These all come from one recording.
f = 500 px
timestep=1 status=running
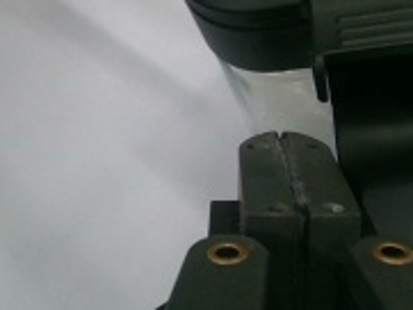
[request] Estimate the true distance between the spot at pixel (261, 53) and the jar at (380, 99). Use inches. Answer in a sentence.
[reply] In the real scene, the spot at pixel (261, 53) and the jar at (380, 99) are separated by 1.1 in, point to point.
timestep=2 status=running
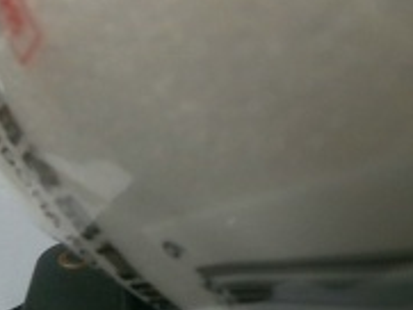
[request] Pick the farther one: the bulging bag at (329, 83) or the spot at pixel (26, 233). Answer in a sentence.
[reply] From the camera's viewpoint, the farther of the bulging bag at (329, 83) and the spot at pixel (26, 233) is the spot at pixel (26, 233).
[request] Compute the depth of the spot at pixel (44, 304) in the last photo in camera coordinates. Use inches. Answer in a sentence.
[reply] The estimated depth of the spot at pixel (44, 304) in the last photo from the camera is 2.6 in.
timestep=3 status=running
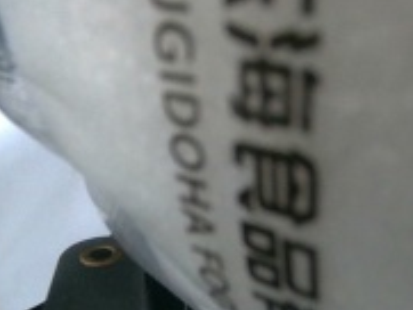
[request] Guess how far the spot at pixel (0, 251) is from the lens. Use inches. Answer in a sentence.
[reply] The estimated depth of the spot at pixel (0, 251) from the camera is 11.4 in.
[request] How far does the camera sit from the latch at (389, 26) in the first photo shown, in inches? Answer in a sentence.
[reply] The camera depth at the latch at (389, 26) in the first photo shown is 2.9 in.
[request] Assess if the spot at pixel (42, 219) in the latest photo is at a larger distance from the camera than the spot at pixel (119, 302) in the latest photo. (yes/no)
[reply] Yes
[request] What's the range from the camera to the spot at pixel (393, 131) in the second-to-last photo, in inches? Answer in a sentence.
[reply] The spot at pixel (393, 131) in the second-to-last photo sits 1.5 in from the camera.
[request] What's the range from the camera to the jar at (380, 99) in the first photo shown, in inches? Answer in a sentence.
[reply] The camera's distance to the jar at (380, 99) in the first photo shown comes out to 3.0 in.
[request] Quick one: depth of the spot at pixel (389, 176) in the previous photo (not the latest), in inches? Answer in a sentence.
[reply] The spot at pixel (389, 176) in the previous photo (not the latest) appears at a camera distance of 1.6 in.
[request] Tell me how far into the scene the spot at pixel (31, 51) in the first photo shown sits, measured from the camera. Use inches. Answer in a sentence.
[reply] The spot at pixel (31, 51) in the first photo shown has a depth from the camera of 8.9 in.
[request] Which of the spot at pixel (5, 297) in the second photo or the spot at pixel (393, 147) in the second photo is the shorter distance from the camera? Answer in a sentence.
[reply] In the comparison between the spot at pixel (5, 297) in the second photo and the spot at pixel (393, 147) in the second photo, the closer to the camera is the spot at pixel (393, 147) in the second photo.
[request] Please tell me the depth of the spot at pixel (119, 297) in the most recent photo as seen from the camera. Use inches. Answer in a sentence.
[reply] From where the picture was taken, the spot at pixel (119, 297) in the most recent photo is about 3.2 in away.
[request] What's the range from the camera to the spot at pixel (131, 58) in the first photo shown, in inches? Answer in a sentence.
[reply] Judging by eye, the spot at pixel (131, 58) in the first photo shown is 8.1 in from the camera.
